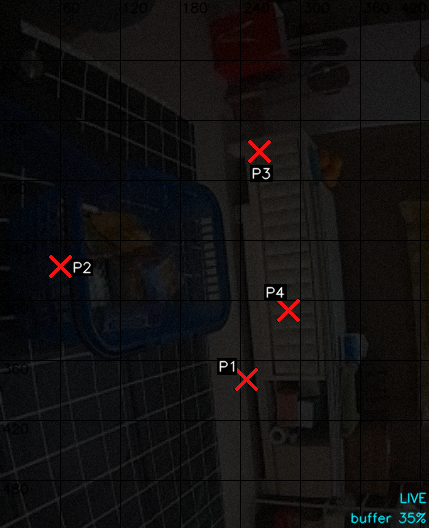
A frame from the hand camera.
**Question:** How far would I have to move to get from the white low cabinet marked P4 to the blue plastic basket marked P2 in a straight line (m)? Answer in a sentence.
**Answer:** The white low cabinet marked P4 and the blue plastic basket marked P2 sit about 1.6m from each other.

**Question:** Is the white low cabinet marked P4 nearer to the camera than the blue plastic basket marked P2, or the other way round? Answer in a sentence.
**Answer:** In the comparison between the blue plastic basket marked P2 and the white low cabinet marked P4, the closer to the camera is the blue plastic basket.

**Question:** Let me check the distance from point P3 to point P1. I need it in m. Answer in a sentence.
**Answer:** The vector from point P3 to point P1 has a length of 1.1m.

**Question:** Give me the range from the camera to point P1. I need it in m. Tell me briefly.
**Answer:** Point P1 has a depth from the camera of 1.9m.

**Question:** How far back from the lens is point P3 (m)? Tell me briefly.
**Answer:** The camera is separated from point P3 by 1.9m.

